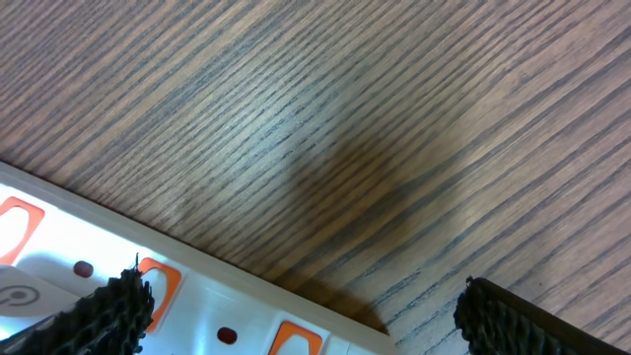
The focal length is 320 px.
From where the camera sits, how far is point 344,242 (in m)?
0.128

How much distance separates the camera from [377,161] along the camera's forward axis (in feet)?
0.412

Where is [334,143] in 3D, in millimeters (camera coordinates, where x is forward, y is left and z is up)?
(126, -9, 13)

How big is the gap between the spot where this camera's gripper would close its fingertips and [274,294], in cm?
3.1

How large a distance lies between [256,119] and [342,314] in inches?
3.37

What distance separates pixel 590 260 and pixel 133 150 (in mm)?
187

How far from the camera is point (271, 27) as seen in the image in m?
0.125

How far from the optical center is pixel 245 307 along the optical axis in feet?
0.362

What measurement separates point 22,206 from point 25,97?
0.165 feet

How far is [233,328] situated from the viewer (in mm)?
108

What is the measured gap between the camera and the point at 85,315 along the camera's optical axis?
69mm

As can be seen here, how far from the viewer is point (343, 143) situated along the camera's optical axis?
0.126 m

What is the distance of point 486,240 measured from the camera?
125 mm

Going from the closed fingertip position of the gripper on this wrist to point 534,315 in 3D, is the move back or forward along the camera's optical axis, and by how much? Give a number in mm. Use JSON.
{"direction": "back", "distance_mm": 25}

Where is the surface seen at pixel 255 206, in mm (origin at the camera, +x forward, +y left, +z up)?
(129, 23, -12)

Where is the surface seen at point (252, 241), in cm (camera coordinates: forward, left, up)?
(13.0, 2.4, -2.6)

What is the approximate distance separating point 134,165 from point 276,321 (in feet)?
0.276

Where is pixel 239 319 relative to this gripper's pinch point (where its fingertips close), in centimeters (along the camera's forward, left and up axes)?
(1.4, 2.5, -1.4)

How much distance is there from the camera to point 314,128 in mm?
126

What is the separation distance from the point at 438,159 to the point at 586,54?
0.067 m

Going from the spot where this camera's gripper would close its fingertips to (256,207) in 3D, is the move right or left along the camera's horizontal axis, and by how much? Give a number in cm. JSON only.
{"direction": "left", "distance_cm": 2.2}

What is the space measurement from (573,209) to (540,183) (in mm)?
16
